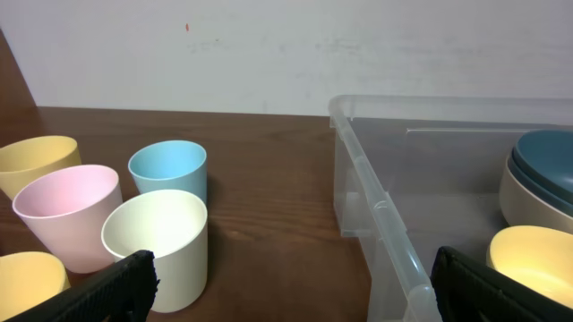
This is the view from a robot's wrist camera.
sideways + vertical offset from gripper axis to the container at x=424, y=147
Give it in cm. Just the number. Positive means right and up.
(16.4, -6.6)

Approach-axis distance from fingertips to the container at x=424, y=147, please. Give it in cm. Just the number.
25.1

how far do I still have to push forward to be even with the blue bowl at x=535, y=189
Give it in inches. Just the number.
6.4

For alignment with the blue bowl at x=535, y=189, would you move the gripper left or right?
right

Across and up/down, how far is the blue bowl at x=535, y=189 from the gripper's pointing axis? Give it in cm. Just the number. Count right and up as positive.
(23.3, -7.0)

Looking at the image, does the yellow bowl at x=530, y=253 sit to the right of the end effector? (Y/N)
Y

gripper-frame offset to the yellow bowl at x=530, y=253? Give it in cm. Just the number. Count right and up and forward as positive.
(21.0, -10.9, 11.8)

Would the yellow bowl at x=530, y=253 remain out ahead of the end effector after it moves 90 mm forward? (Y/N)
Y

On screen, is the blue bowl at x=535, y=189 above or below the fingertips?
above

